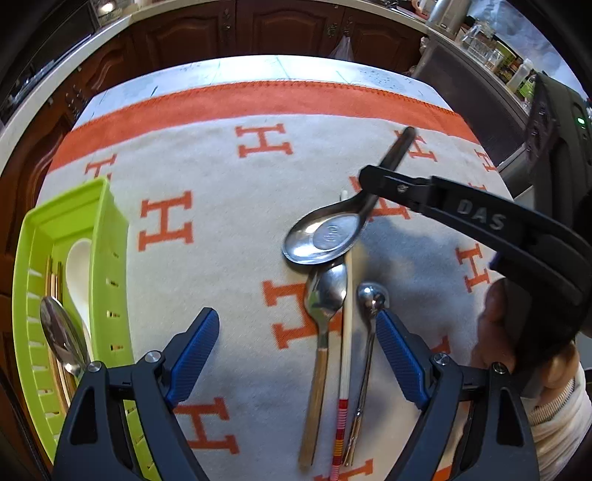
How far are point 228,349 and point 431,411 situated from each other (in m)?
0.117

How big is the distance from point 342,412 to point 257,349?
7.1cm

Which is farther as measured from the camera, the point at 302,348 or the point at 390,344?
the point at 302,348

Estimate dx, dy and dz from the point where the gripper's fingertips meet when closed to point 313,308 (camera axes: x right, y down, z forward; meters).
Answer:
(0.012, 0.001, 0.009)

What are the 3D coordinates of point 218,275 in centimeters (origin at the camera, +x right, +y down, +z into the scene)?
(-5.0, 1.6, 14.3)

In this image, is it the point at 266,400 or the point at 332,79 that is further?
the point at 332,79

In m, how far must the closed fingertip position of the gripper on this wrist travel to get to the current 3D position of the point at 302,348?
0.028

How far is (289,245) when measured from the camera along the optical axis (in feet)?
0.493

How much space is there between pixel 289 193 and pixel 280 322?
0.311ft

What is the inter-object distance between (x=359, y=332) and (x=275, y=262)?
2.91 inches

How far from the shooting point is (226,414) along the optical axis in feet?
0.370

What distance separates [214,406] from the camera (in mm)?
113

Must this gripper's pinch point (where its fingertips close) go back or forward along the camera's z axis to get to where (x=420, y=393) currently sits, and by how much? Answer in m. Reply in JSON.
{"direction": "back", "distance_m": 0.071}

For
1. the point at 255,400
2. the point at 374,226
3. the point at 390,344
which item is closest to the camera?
the point at 390,344

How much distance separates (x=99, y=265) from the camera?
9.5 cm

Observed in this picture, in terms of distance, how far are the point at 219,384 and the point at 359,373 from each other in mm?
92

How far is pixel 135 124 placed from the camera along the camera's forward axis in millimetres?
180

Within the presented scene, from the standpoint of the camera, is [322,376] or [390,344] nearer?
[390,344]

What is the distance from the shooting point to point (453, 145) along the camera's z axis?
0.239 metres

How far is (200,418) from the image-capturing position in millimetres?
109

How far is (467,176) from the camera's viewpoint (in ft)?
0.722

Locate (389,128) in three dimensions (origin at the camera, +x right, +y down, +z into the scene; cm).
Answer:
(10.9, -14.1, 21.9)

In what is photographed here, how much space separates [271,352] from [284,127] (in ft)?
0.632

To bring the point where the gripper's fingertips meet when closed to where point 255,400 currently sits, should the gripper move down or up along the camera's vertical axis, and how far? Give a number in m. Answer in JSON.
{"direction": "down", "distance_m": 0.059}

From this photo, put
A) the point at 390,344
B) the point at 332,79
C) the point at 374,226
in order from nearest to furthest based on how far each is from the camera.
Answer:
the point at 390,344 → the point at 374,226 → the point at 332,79

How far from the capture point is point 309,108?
0.211 meters

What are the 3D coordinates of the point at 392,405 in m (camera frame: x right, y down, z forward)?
(0.070, 0.112, 0.126)
